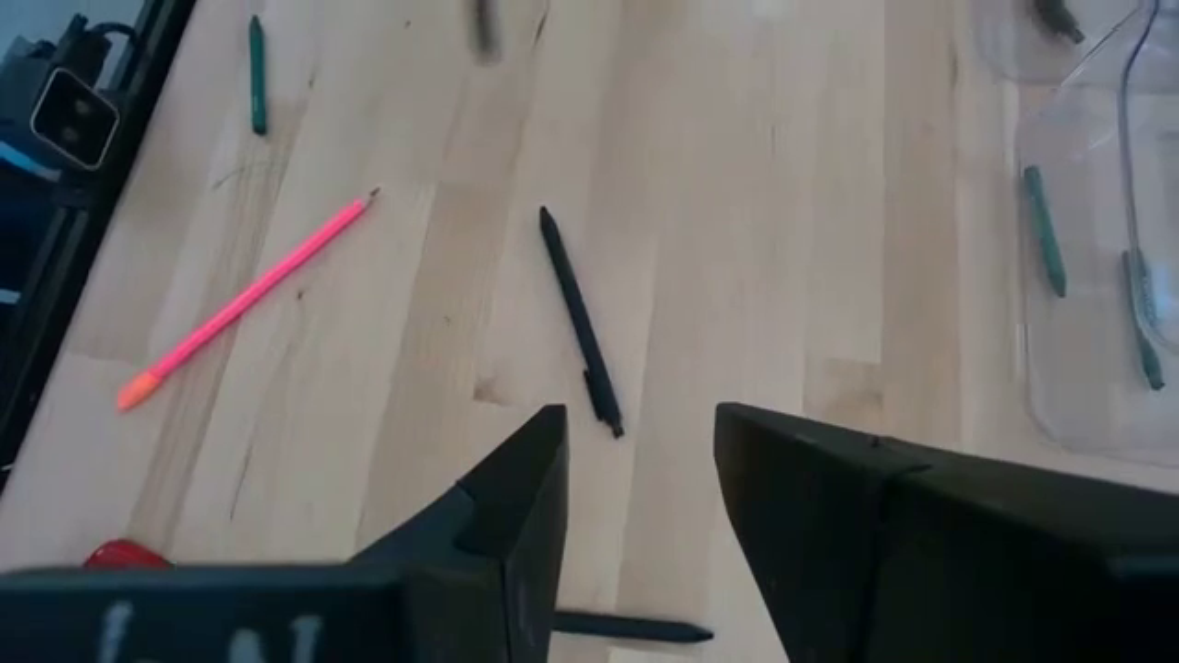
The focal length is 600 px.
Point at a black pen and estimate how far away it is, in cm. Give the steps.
Location: (603, 402)
Edges: (540, 209), (615, 437)
Size in pixels = sqrt((615 - 540)^2 + (437 - 209)^2) = 240 px
Real size: about 14.4 cm
Depth = focal length * real size / size in pixels = 600 * 14.4 / 240 = 36.0 cm
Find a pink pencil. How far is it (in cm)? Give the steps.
Location: (137, 389)
Edges: (119, 405), (373, 198)
Size in pixels = sqrt((373 - 119)^2 + (405 - 198)^2) = 328 px
Real size: about 18.1 cm
Depth = focal length * real size / size in pixels = 600 * 18.1 / 328 = 33.1 cm
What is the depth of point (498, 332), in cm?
35.0
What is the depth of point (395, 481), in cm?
32.5
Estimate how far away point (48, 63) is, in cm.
31.9
